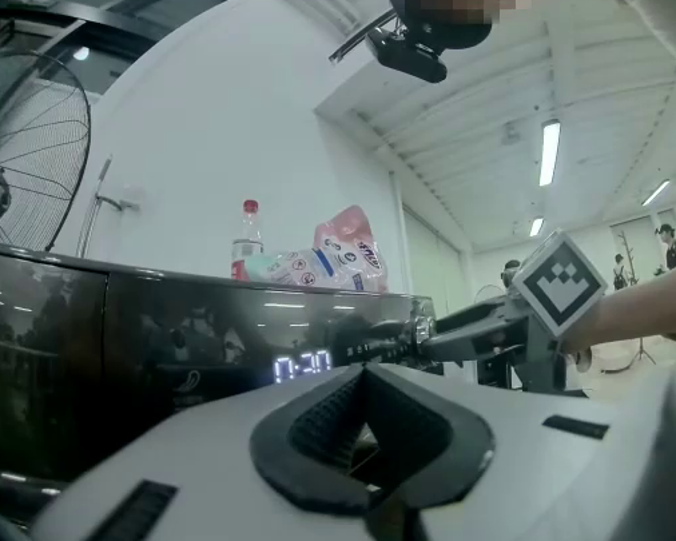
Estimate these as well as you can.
[request] How far away does the red-capped bottle at 247,243 sit from the point where this was shot, in cm?
[reply] 38.0
[request] Is the separation between the surface at 408,218 and the camera under 400 cm?
[reply] Yes
[request] The surface at 390,104 closer than 300 cm to the lens?
[reply] Yes
[request] What's the 3D distance the surface at 386,178 to the red-capped bottle at 247,243, in cm?
[reply] 206.7
